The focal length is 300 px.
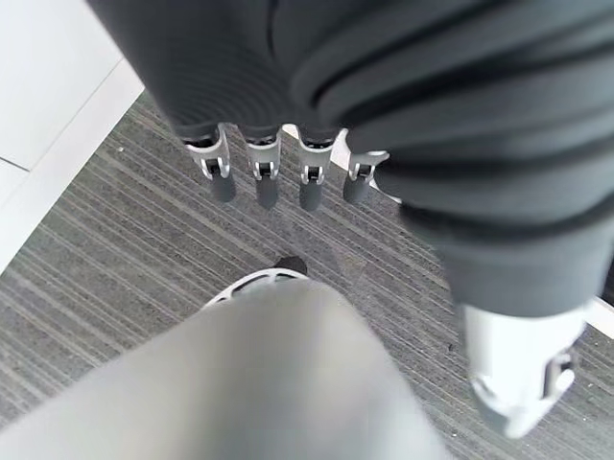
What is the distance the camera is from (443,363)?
0.62m

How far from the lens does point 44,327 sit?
60.1cm

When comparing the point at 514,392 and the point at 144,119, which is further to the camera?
the point at 144,119

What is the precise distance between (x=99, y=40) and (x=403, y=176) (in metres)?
0.70

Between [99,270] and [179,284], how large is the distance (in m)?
0.16

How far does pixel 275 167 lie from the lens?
0.17m

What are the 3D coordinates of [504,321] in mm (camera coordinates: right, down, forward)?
(61, 24, 96)

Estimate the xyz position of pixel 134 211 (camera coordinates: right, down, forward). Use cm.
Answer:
(-36.6, -7.5, 61.5)

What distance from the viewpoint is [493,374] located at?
11.8cm

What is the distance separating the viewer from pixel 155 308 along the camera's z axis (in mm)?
610

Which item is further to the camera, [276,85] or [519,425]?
[519,425]

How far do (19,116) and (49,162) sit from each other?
10.9cm

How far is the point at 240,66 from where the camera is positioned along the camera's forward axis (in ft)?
0.21

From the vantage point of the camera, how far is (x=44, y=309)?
0.60 metres

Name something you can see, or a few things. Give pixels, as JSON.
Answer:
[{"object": "floor", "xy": [114, 267]}]

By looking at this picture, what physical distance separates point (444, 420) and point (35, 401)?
825mm

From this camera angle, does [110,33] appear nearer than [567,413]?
Yes

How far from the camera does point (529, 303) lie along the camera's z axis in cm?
8.7
